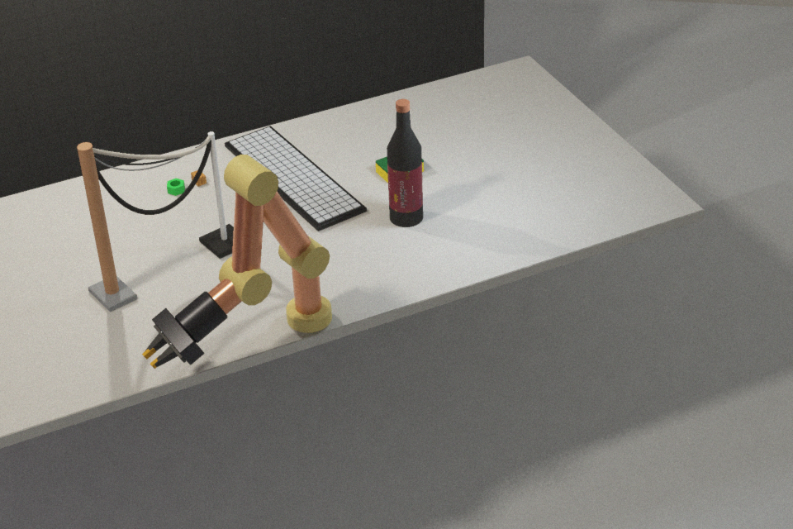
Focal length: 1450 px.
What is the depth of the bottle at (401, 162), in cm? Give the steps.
Actual size ≈ 7.4 cm
Opposite edges: (388, 163), (421, 162)
Size in pixels = √((421 - 388)² + (163 - 162)²) = 33 px
Distance from the camera = focal length × actual size / size in pixels = 1450 × 7.4 / 33 = 325.2 cm
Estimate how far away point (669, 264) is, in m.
4.138
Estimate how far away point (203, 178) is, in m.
3.392
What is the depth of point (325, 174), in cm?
339.6
